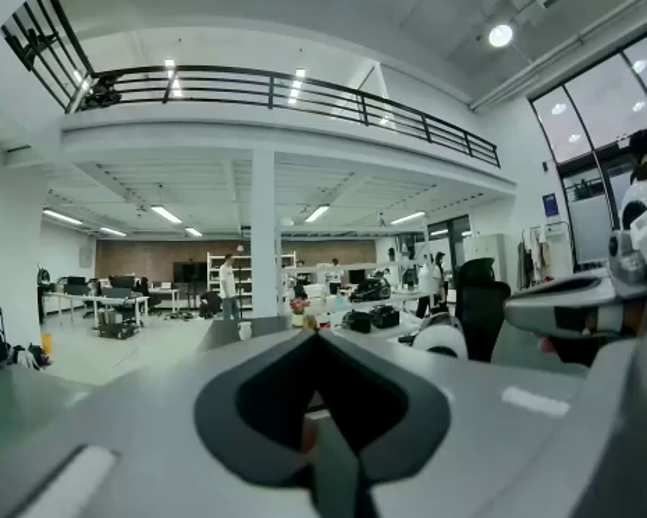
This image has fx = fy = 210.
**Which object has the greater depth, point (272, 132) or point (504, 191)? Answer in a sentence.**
Point (504, 191) is more distant.

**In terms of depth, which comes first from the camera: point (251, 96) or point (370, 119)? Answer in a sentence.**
Point (251, 96) is closer.

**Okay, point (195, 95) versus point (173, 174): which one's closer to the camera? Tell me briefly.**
Point (195, 95), I think.

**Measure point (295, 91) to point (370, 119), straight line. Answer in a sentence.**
It's about 3.7 feet.

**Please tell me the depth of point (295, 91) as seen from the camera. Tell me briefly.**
Approximately 7.3 feet.

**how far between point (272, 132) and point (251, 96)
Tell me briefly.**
About 2.8 feet.

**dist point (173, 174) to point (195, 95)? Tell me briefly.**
Around 4.0 feet.

